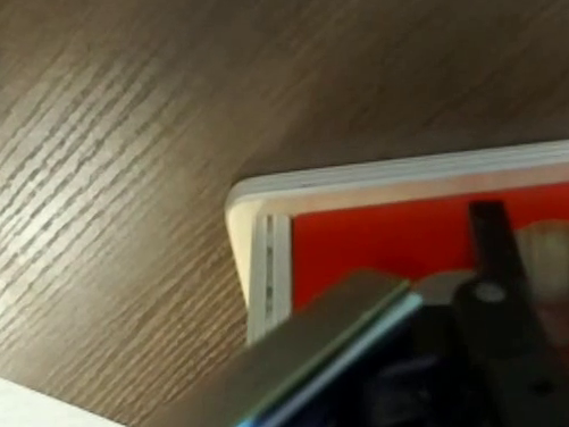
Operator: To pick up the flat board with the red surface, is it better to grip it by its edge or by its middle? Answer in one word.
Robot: Edge
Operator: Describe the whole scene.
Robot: A flat board or tray with a pale, rounded rim and a red surface lies on a brown wood-grain table. Dark gripper parts and a blurry, shiny straight-edged piece reach over it from the bottom right, with some blurry beige shapes next to them. A white area shows in the lower left corner.
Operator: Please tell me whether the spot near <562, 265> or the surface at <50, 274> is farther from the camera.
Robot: The surface at <50, 274>.
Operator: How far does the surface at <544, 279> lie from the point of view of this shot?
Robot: Roughly 16.1 cm.
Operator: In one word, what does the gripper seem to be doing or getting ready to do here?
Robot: Grasping
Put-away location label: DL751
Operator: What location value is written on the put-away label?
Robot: The put-away label gives the location DL751.
